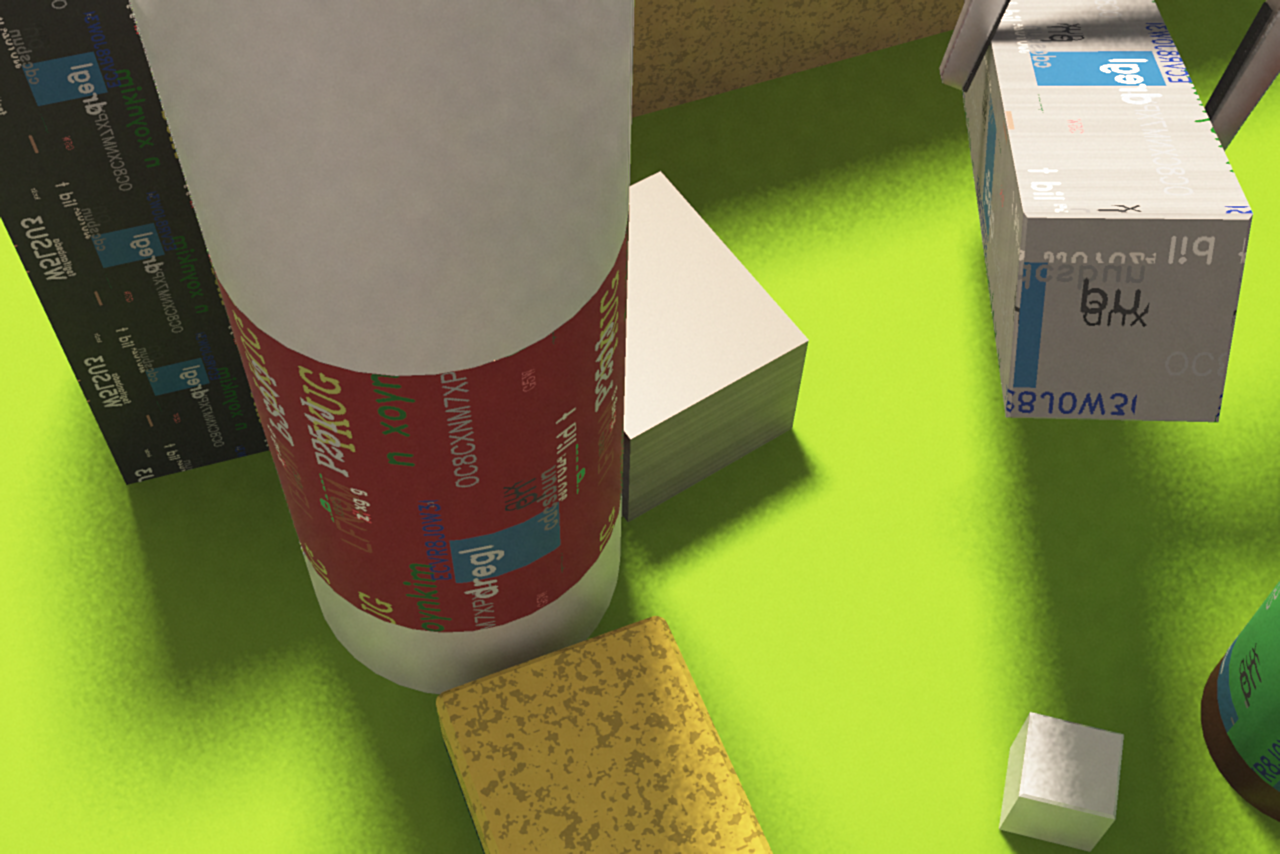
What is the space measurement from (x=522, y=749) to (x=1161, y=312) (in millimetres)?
190

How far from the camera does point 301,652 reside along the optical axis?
0.46 m

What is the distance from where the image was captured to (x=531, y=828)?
402 mm

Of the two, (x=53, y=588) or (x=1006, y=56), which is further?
(x=53, y=588)

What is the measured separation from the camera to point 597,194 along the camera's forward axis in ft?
1.01

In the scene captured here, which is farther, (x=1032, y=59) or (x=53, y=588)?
(x=53, y=588)

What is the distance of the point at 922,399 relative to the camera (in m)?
0.51

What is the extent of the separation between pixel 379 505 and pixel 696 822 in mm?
113

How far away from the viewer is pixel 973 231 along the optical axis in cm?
54.5

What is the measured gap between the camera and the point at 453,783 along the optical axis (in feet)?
1.44

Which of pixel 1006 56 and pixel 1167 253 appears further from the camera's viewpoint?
pixel 1006 56

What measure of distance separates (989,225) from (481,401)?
132 millimetres

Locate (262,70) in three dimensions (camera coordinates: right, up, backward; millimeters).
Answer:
(-59, 55, -257)

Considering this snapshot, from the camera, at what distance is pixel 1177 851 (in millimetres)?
434

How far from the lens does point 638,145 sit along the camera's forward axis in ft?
1.84

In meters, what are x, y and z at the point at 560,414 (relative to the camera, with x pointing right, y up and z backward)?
(-0.017, 0.003, -0.355)

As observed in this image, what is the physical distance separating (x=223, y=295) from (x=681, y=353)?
156 millimetres
